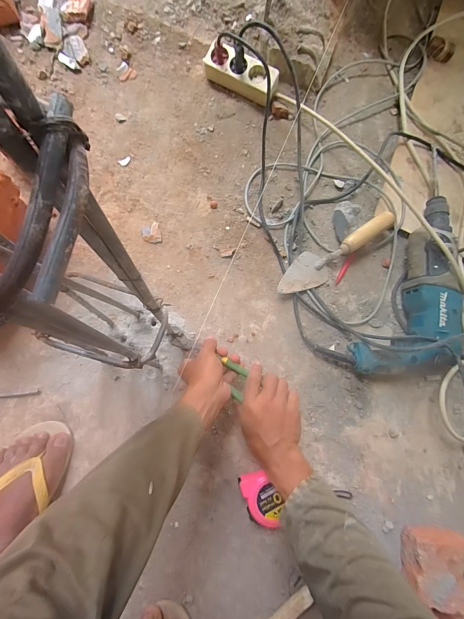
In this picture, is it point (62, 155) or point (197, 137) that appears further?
point (197, 137)

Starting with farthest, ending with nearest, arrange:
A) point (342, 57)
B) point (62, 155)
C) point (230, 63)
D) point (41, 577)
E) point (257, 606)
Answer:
point (342, 57) → point (230, 63) → point (257, 606) → point (41, 577) → point (62, 155)

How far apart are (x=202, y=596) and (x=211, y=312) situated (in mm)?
482

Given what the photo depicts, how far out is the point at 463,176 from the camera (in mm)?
627

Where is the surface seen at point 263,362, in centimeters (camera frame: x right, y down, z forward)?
(6.0, 10.2, 54.7)

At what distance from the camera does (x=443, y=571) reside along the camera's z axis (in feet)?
1.55

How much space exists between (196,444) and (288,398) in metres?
0.16

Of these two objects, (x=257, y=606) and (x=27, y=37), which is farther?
(x=27, y=37)

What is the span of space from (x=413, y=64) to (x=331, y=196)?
396 mm

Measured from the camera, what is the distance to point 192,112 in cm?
61.9

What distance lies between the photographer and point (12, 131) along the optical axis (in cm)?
8.9

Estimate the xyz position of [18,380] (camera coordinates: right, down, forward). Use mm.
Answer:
(-378, 126, 503)

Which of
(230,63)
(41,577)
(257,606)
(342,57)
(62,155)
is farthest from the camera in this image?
(342,57)

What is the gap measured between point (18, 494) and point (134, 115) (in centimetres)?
72.5

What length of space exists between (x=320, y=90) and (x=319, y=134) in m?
0.10

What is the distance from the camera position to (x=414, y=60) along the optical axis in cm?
66.7

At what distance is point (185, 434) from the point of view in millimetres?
331

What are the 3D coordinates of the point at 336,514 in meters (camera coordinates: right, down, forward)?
(0.125, 0.244, 0.338)

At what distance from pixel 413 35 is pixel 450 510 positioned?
41.37 inches

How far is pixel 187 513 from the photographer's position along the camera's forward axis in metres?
0.49

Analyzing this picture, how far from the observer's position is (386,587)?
0.936ft

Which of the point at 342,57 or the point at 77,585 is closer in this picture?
the point at 77,585

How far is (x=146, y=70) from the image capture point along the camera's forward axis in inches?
24.79
